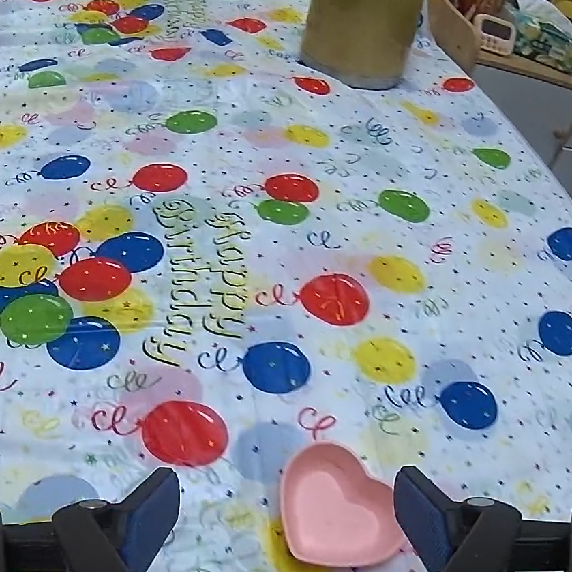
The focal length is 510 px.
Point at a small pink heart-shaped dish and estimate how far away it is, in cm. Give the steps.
Location: (337, 507)
Edge pixels: (323, 441), (350, 568)
Size in the image = sqrt((350 - 323)**2 + (568 - 441)**2) = 130 px
Actual size ~ 7.2 cm
Depth = focal length * actual size / size in the image = 510 * 7.2 / 130 = 28.2 cm
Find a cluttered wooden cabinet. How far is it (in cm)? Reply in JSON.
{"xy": [566, 71], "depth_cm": 74.5}
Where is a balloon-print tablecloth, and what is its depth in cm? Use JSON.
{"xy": [224, 208], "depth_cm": 39.8}
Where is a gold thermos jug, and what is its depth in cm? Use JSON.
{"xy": [361, 11], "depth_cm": 48.4}
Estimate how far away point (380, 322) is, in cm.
36.1
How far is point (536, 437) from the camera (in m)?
0.327
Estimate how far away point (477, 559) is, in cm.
7.7
